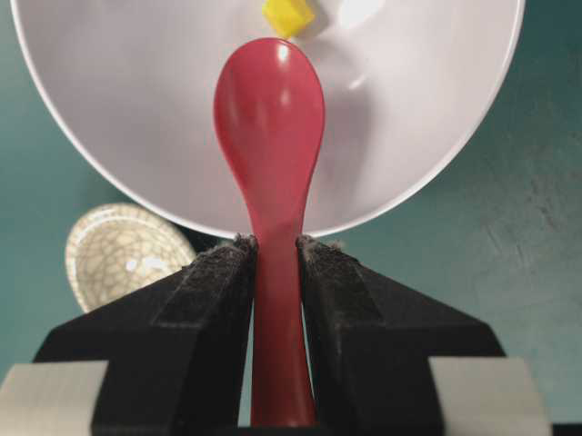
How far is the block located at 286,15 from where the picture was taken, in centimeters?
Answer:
20.8
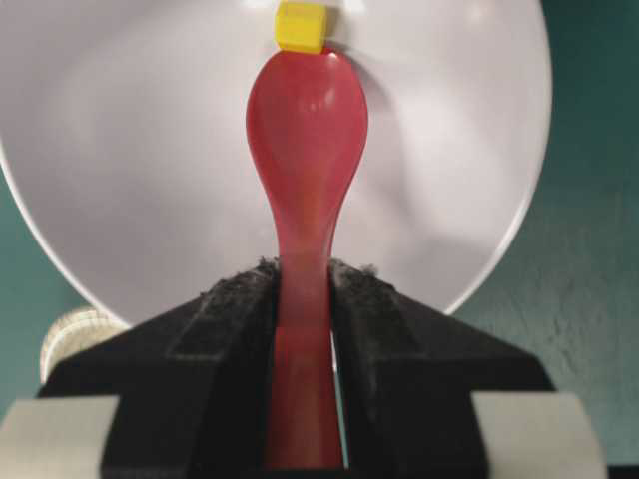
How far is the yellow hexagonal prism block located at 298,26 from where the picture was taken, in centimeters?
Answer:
19.2
